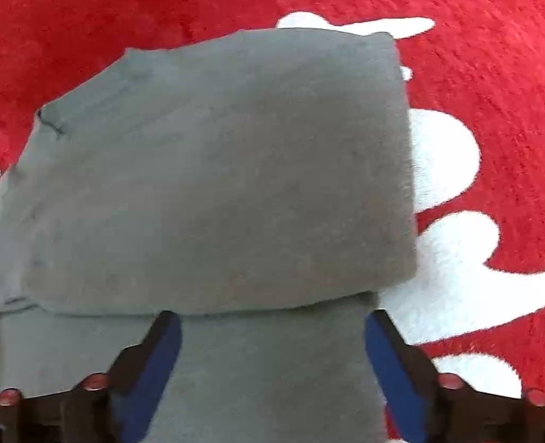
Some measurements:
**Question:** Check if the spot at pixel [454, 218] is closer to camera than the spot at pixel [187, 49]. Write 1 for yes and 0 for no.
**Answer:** 1

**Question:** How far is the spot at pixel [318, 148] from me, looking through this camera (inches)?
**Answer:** 7.1 inches

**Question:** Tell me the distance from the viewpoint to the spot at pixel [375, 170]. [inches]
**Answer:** 6.6 inches

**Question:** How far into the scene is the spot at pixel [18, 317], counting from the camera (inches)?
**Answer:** 9.5 inches

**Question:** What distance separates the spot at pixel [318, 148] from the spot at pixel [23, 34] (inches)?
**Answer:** 11.3 inches

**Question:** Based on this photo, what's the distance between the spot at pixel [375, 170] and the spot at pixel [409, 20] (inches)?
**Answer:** 5.3 inches

